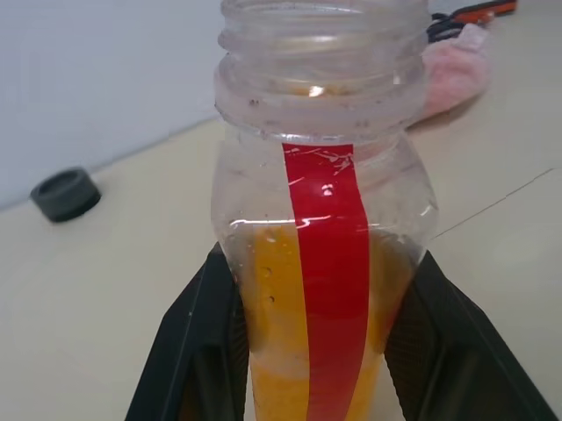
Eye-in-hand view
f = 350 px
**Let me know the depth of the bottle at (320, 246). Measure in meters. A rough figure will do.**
About 0.06 meters from the camera.

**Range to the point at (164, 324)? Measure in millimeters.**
Somewhere near 62 millimeters.

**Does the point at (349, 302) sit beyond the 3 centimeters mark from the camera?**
Yes

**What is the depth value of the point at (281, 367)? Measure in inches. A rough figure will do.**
About 3 inches from the camera.

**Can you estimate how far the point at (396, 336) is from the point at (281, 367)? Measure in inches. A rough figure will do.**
1 inch or so.

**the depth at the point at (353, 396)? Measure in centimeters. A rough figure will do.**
About 8 centimeters from the camera.

